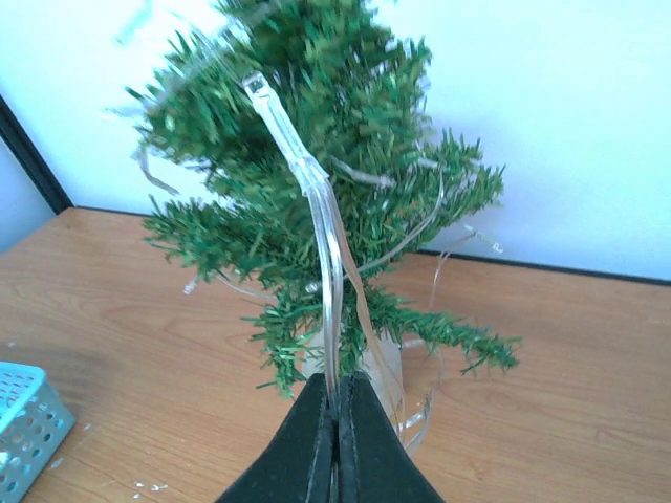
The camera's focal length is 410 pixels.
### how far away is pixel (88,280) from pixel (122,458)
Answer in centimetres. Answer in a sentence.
Pixel (122,458) and pixel (88,280) sit about 32.0 centimetres from each other.

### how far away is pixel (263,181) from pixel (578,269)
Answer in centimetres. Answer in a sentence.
Pixel (578,269) and pixel (263,181) sit about 47.3 centimetres from each other.

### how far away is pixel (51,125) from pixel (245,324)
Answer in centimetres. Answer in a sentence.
Pixel (245,324) and pixel (51,125) sit about 53.4 centimetres from each other.

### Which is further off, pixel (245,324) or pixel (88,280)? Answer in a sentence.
Of the two, pixel (245,324) and pixel (88,280), the farther is pixel (88,280).

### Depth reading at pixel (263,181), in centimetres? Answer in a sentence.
Pixel (263,181) sits 19.6 centimetres from the camera.

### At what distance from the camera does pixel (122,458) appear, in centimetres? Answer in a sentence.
Pixel (122,458) sits 39.2 centimetres from the camera.

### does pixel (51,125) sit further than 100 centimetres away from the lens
No

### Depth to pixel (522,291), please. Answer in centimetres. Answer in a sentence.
Measured from the camera, pixel (522,291) is 48.3 centimetres away.

